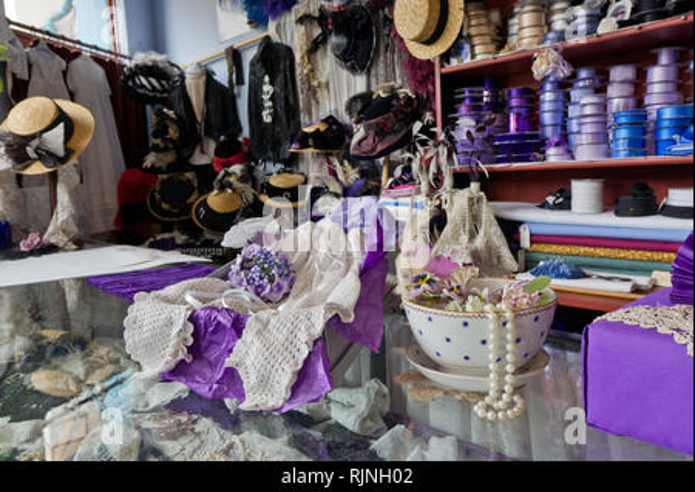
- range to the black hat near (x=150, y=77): 3.65 meters.
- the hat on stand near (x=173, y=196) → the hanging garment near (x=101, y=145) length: 0.66 meters.
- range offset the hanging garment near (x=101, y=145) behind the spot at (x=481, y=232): 1.70 meters.
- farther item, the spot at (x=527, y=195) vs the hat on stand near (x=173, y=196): The hat on stand near (x=173, y=196).
